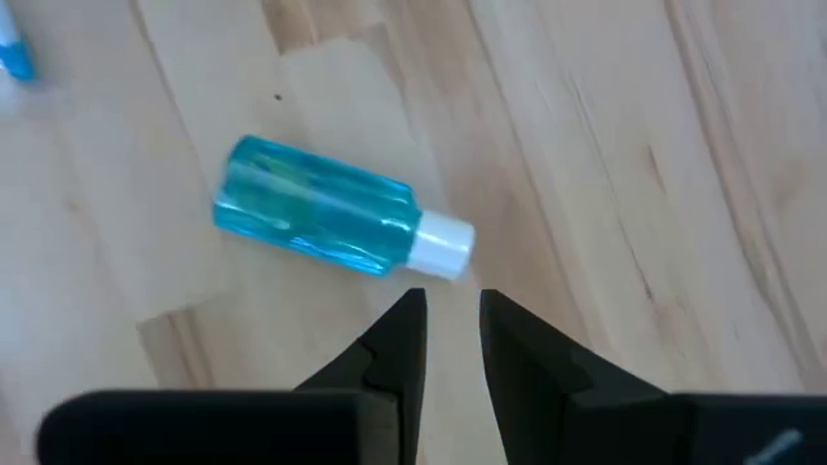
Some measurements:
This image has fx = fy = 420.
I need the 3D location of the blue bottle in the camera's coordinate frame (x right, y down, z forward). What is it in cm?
(-3.6, -1.0, 14.2)

